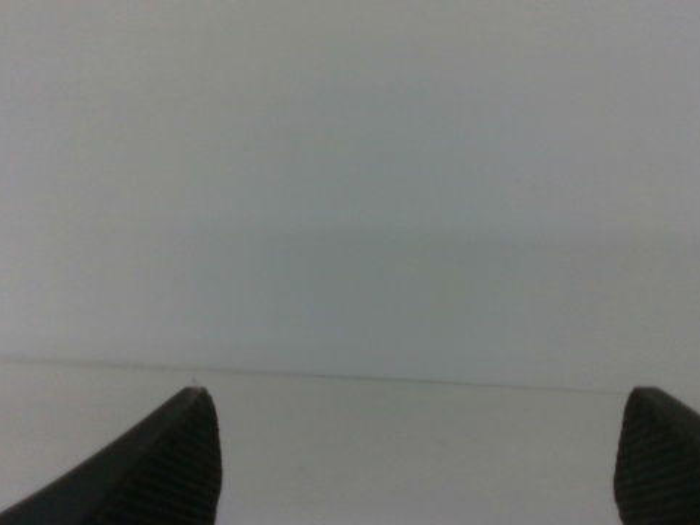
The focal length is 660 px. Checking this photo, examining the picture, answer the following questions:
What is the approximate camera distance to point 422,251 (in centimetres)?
62.7

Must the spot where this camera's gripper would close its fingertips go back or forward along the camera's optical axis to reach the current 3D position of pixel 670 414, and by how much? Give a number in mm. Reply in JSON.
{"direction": "back", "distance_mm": 18}

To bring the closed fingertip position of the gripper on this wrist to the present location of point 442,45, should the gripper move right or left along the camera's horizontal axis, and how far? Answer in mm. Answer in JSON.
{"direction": "right", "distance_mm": 64}

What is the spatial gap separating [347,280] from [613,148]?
0.895ft

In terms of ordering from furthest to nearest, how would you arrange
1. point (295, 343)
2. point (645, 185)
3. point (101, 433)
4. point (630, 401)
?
1. point (295, 343)
2. point (101, 433)
3. point (645, 185)
4. point (630, 401)

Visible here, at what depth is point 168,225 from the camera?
0.660 meters

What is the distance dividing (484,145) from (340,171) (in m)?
0.131

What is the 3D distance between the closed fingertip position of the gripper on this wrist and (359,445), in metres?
0.513

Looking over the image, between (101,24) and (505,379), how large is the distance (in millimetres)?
507

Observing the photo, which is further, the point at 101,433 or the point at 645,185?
the point at 101,433

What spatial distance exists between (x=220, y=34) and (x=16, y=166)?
254mm

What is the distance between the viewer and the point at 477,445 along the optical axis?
60.7 centimetres

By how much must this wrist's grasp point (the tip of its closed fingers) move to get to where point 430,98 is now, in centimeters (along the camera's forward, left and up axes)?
(44.4, -5.7, 17.2)

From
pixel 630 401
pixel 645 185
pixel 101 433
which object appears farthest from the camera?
pixel 101 433

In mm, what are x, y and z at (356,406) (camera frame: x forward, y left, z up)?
(659, -7, -143)

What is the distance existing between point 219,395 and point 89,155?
0.873ft

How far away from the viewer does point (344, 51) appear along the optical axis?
0.555 meters

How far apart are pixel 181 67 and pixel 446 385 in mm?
400

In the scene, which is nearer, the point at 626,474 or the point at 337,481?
the point at 626,474

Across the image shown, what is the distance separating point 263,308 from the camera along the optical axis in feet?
2.250

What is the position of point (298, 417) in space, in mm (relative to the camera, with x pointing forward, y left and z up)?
(644, 50, -151)

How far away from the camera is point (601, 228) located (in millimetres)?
590

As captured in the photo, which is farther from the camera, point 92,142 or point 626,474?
point 92,142

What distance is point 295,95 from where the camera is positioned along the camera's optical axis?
1.881ft

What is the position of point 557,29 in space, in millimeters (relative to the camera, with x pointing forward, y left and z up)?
(523, -166, 186)

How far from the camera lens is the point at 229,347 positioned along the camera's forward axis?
0.719m

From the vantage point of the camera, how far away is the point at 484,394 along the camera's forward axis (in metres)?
0.672
